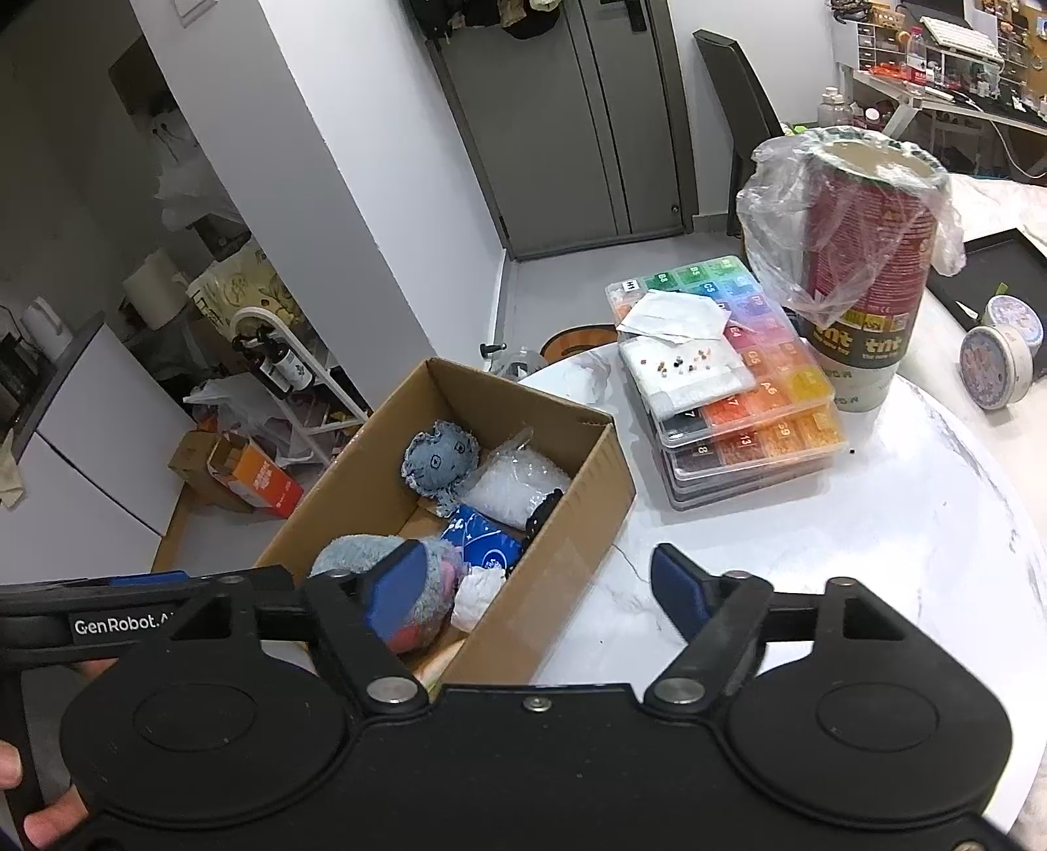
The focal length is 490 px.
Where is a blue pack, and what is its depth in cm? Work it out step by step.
Pixel: (481, 542)
Endpoints: (465, 564), (494, 524)
Span in pixels = √((494 − 465)² + (564 − 524)²) = 49 px
True span ≈ 3.4 cm
Distance = focal length × true span ÷ span in pixels = 490 × 3.4 ÷ 49 = 34.0 cm
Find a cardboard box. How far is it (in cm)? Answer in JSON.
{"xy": [361, 495], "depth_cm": 33.2}
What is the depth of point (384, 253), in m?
0.897
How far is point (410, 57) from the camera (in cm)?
107.8
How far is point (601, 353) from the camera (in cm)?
45.5
